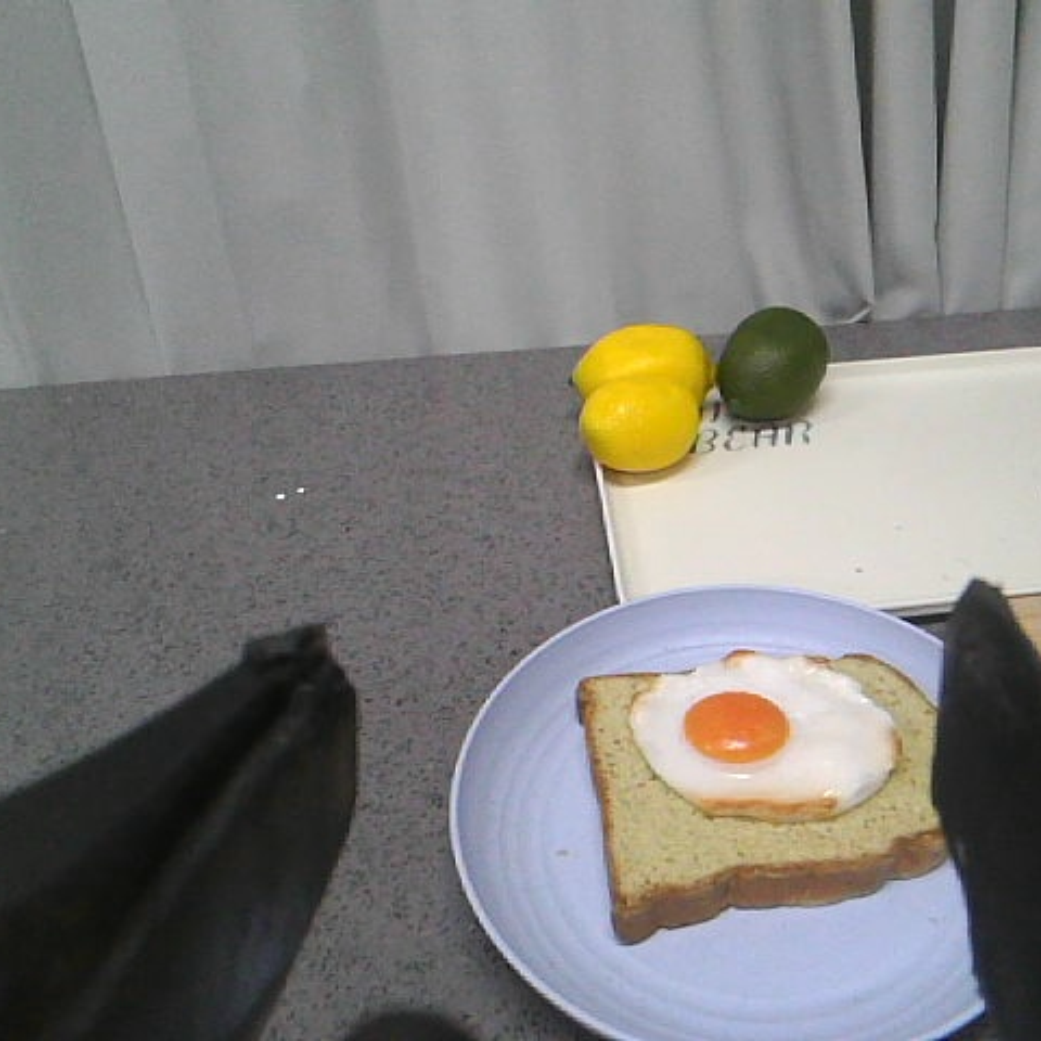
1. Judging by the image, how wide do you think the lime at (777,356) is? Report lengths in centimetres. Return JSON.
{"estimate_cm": 6.3}
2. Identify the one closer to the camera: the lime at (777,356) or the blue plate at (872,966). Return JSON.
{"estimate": "blue plate"}
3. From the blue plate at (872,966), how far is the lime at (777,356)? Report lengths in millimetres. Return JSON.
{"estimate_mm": 378}
